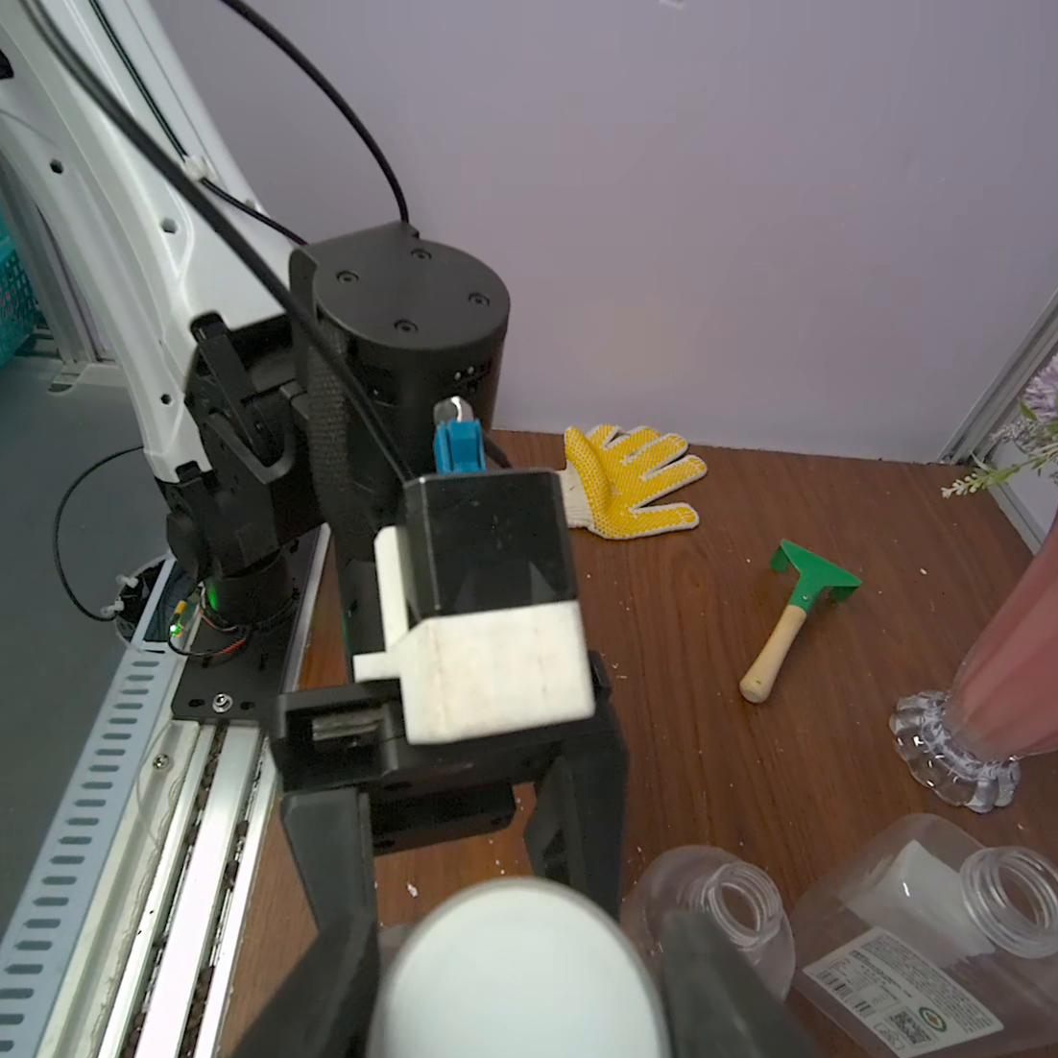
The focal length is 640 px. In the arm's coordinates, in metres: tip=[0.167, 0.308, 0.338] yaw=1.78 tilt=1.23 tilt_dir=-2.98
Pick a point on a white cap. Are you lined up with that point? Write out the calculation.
White cap: pixel (521, 1006)
Where the gripper would land if lowered straight down: (496, 949)
Offset right in the picture: about 0.001 m
Offset up in the picture: about -0.010 m
Picture right, in the arm's axes = (cos(yaw), sin(yaw)) = (cos(1.78), sin(1.78)) = (-0.208, 0.978)
Picture up, in the arm's axes = (-sin(yaw), cos(yaw)) = (-0.978, -0.208)
Move = offset right * picture right + offset up * picture up = 0.001 * (-0.208, 0.978) + (-0.010) * (-0.978, -0.208) = (0.010, 0.003) m
Goal = tip + move = (0.167, 0.308) + (0.010, 0.003) = (0.177, 0.311) m
Length of the move = sqrt(0.010^2 + 0.003^2) = 0.010 m
Lined up (within 0.02 m)? 0.010 < 0.02, so yes
